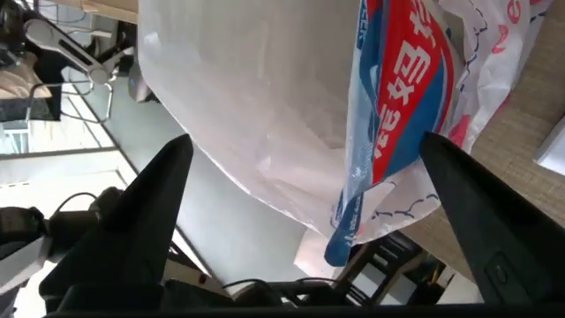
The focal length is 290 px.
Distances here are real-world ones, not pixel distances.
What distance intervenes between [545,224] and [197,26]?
0.910 feet

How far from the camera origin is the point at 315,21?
11.20 inches

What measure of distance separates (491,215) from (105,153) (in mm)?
2886

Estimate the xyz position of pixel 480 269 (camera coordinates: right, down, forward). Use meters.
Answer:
(0.059, 0.034, 0.085)

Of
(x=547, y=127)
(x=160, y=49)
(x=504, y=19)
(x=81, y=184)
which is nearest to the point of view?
(x=504, y=19)

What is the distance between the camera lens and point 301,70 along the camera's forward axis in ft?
0.981

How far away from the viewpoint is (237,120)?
0.271 metres

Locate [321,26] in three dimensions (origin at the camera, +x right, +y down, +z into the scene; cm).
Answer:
(3.9, -12.9, 28.1)

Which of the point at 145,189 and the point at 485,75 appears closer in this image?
the point at 145,189

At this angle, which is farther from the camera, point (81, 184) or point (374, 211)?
point (81, 184)

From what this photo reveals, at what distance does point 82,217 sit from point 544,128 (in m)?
0.585

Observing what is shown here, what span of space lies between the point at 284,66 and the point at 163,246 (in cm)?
25.0

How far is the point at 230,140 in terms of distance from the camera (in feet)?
0.857

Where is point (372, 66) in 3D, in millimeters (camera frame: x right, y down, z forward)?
(35, -35, 110)

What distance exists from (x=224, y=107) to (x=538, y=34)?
0.240m

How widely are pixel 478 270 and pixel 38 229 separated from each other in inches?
22.31

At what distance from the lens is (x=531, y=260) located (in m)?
0.066

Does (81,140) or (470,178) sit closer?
(470,178)

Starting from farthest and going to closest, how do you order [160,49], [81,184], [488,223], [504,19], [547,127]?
[81,184] → [160,49] → [547,127] → [504,19] → [488,223]

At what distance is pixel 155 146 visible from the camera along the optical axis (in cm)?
214.3

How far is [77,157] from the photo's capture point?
2384mm

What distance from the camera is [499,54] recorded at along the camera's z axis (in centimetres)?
14.3

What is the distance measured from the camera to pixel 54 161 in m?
2.306
